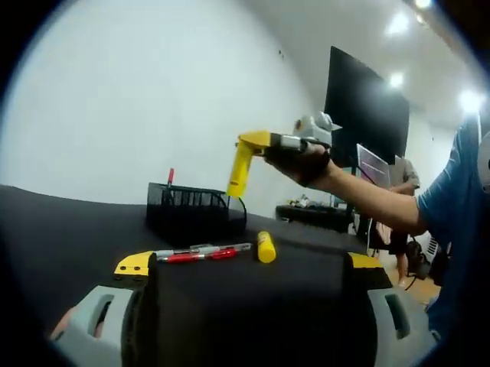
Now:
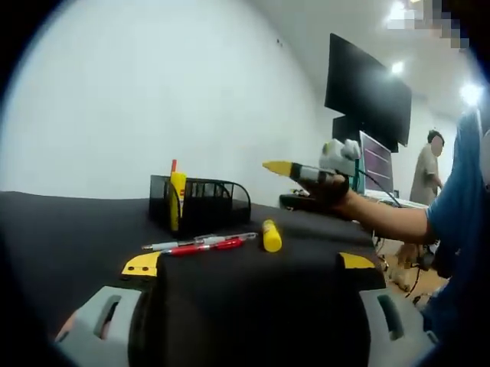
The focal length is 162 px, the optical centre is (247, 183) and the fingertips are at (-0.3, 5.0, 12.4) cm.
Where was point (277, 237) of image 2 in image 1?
[271, 248]
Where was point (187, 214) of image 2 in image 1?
[184, 222]
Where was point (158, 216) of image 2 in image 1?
[155, 224]
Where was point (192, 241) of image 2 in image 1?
[188, 250]
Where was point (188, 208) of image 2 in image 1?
[185, 216]
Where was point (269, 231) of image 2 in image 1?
[264, 242]
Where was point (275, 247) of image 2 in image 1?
[269, 258]
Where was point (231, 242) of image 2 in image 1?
[226, 252]
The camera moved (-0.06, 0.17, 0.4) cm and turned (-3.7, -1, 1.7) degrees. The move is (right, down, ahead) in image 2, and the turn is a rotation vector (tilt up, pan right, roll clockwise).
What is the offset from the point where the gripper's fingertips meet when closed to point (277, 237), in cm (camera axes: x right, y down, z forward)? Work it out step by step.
In image 1: (271, 248)
Lens distortion: small
Without the rotation = (271, 248) rotated by (3.7, 1, -1.7) degrees = (275, 236)
Disparity in x = 275 - 277 = -2 px, too small to triangulate
Depth by eye ~ 25.0 cm
Right of the camera ~ 4.8 cm
Down from the camera ~ 8.7 cm
Offset = (right, down, depth) - fingertips = (4.8, 8.7, 25.0) - (-0.3, 5.0, 12.4) = (5.1, 3.7, 12.6) cm
Between the fingers? no
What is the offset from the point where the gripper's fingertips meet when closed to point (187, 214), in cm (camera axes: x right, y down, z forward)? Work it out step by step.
In image 1: (184, 222)
Lens distortion: small
Without the rotation = (184, 222) rotated by (3.7, 1, -1.7) degrees = (189, 213)
Disparity in x = 189 - 187 = 2 px, too small to triangulate
Depth by eye ~ 31.6 cm
Right of the camera ~ -12.4 cm
Down from the camera ~ 6.5 cm
Offset = (right, down, depth) - fingertips = (-12.4, 6.5, 31.6) - (-0.3, 5.0, 12.4) = (-12.1, 1.5, 19.2) cm
Between the fingers? no
